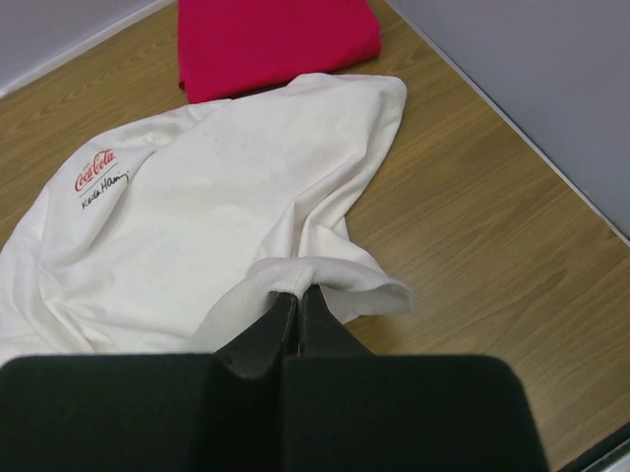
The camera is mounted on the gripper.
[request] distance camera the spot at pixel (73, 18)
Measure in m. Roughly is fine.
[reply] 0.52 m
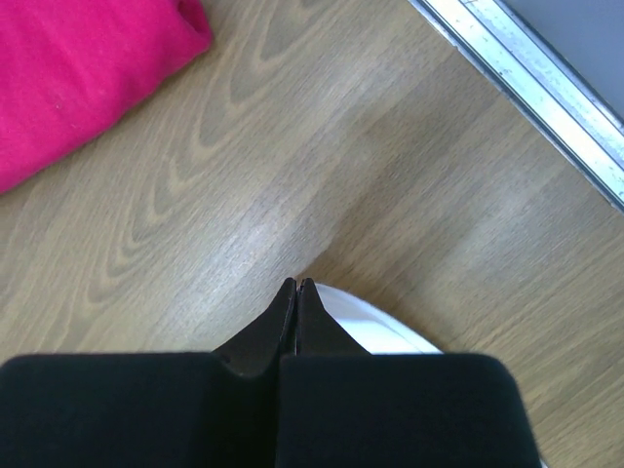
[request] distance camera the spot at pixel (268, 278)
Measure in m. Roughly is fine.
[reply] 0.20 m
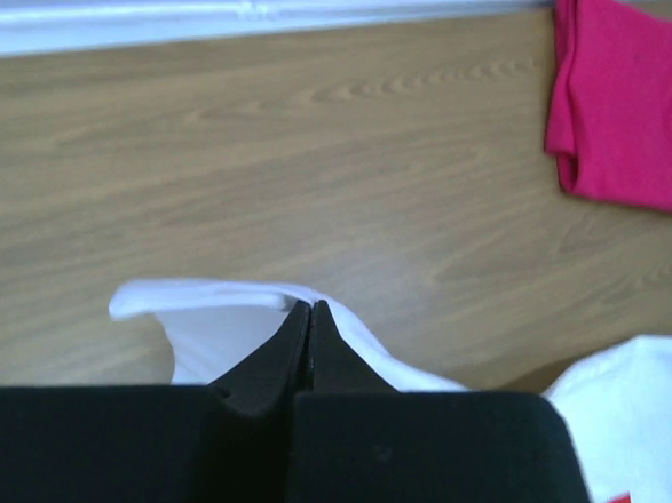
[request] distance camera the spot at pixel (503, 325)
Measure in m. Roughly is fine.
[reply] 0.38 m
